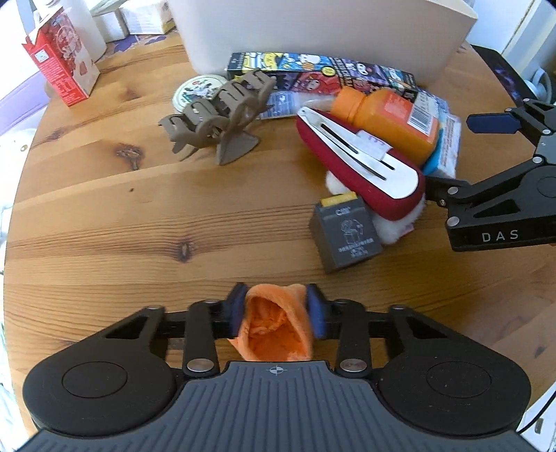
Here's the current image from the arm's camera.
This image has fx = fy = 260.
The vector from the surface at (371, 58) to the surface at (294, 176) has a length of 5.0 inches.
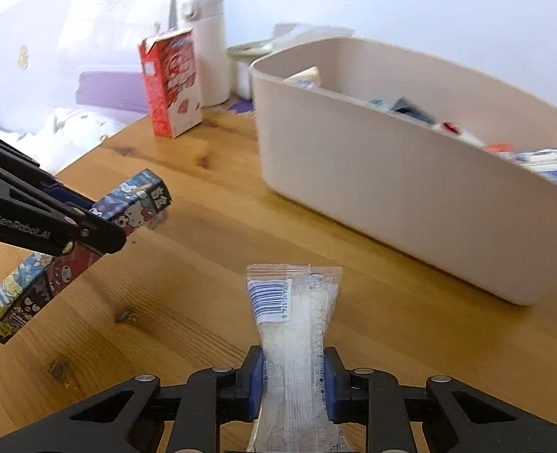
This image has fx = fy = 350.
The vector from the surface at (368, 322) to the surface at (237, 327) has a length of 3.3 inches.
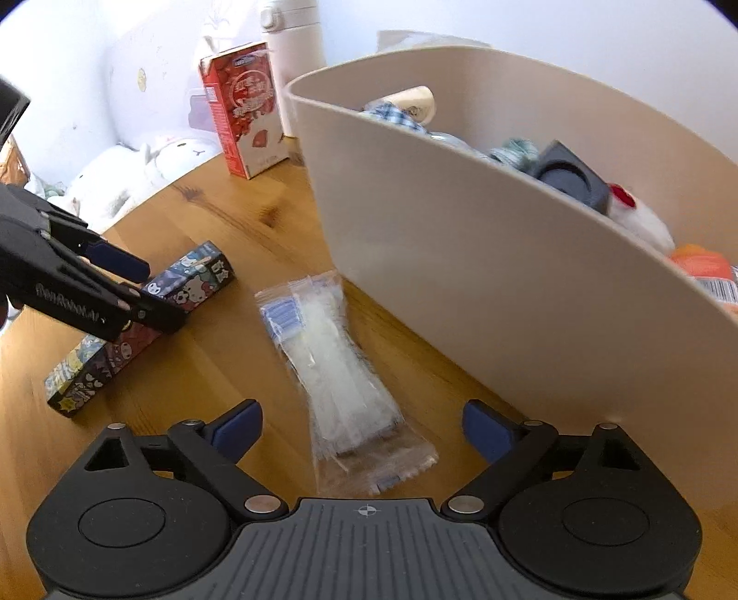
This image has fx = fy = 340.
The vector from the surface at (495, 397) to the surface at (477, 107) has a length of 8.4 inches.
